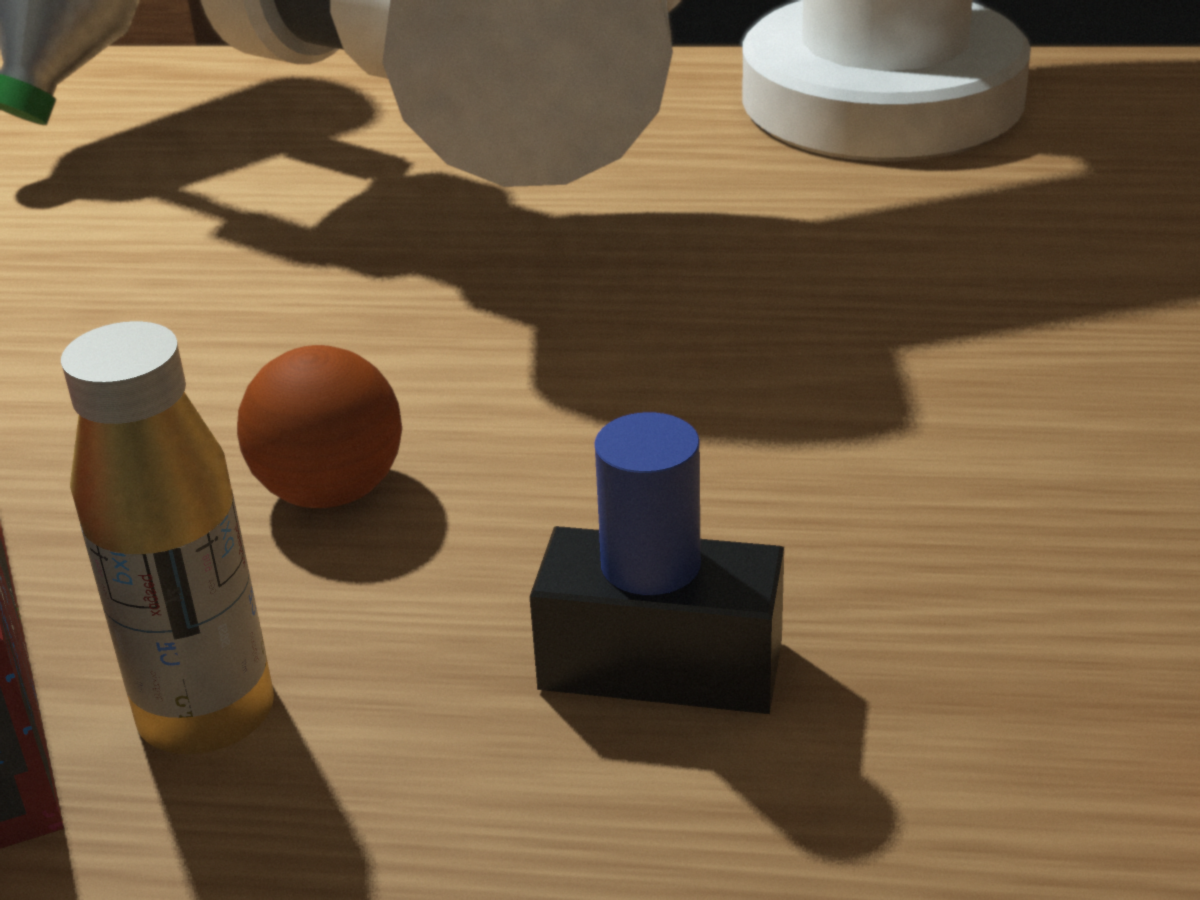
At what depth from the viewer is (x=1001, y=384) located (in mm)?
646

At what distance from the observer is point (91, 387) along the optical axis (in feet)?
1.429

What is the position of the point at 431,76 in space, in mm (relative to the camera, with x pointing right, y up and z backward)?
(-63, 140, -633)

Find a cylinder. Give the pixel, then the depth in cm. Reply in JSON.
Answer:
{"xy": [648, 502], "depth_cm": 47.2}

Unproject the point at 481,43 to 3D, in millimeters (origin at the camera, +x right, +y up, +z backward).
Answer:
(-44, 150, -626)

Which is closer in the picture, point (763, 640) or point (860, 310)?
point (763, 640)

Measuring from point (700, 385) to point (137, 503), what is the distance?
0.263 meters

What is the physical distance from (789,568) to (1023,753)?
4.15 inches

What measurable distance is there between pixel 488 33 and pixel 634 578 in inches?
9.42

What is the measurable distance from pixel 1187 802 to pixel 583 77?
0.334 meters

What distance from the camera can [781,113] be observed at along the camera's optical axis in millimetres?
816

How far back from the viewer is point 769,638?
0.487 meters

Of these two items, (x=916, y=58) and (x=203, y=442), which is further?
(x=916, y=58)

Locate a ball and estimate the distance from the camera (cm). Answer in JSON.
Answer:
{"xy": [319, 426], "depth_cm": 56.2}

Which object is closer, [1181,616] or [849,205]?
[1181,616]

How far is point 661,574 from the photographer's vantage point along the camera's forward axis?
1.597 ft

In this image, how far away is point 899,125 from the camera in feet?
2.595

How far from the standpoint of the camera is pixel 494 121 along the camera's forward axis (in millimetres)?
644

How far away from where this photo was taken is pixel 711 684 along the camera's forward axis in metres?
0.501
